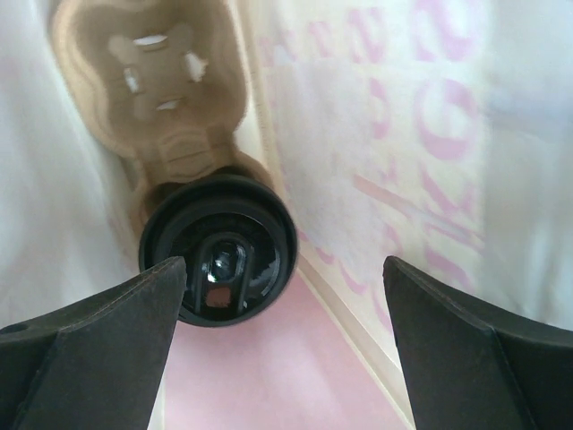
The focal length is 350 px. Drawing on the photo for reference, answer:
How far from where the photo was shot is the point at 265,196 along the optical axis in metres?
0.201

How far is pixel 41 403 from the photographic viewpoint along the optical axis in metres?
0.064

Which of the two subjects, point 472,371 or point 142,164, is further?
point 142,164

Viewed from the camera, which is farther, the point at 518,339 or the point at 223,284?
the point at 223,284

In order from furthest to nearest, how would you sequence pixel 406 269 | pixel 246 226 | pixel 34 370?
pixel 246 226 > pixel 406 269 > pixel 34 370

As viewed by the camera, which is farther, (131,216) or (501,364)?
(131,216)

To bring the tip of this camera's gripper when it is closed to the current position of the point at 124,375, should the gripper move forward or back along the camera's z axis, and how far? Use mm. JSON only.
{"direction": "back", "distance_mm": 55}

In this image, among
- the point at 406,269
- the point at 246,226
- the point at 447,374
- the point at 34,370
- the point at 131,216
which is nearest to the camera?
the point at 34,370

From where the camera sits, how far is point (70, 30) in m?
0.228

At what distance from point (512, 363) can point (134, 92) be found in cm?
27.4

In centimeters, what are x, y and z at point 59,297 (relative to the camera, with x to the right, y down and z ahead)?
(-17.7, 6.1, 27.1)

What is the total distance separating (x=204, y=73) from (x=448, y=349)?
262 millimetres

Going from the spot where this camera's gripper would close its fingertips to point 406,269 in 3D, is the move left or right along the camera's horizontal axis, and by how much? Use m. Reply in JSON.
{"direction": "right", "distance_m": 0.044}

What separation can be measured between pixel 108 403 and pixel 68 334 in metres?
0.027

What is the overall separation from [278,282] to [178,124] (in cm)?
13.6

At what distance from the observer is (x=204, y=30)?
0.267 metres

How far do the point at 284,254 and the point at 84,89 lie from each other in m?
0.180

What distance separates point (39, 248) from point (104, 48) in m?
0.150

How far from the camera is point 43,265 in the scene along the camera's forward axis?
0.852ft

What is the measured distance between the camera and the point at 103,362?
0.083 m

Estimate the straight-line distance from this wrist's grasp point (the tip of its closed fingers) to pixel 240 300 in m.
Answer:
0.068

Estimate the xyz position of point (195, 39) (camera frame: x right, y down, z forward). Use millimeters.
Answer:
(-70, -137, 267)

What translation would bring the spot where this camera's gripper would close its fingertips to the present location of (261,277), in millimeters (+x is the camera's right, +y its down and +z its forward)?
(-13, 15, 60)

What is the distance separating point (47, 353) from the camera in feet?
0.209

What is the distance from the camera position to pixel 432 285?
0.351 feet

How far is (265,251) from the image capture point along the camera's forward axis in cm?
20.6

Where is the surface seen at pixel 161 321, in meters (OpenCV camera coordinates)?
(-0.043, 0.035, 0.120)
